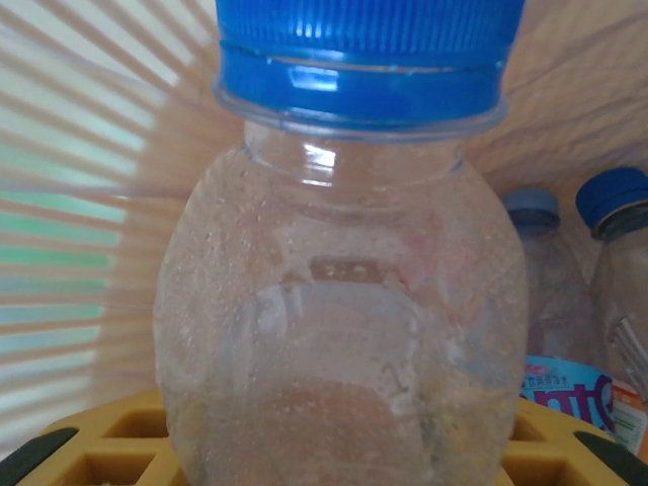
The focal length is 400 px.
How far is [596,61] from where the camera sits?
0.380ft

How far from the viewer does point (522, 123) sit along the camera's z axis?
0.521 feet

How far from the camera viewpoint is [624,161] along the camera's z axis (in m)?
0.18

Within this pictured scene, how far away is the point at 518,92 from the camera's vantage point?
139mm

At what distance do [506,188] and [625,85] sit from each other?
102mm

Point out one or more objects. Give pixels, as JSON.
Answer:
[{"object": "clear plastic bottle", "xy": [344, 334]}]

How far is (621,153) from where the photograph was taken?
170 millimetres

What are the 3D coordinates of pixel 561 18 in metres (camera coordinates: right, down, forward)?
(0.063, -0.058, 0.103)

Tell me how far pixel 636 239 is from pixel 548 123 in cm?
6.5

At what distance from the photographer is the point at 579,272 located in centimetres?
20.4

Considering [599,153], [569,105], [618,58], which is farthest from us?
[599,153]

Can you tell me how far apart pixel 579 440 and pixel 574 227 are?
0.19 metres

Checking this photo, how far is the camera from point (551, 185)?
21.5cm

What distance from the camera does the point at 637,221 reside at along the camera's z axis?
0.563ft

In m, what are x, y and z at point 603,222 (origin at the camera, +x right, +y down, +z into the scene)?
(0.129, -0.008, 0.181)

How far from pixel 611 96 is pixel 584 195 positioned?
0.07m

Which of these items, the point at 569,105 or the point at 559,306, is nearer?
the point at 569,105

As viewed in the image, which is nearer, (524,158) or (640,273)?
(640,273)
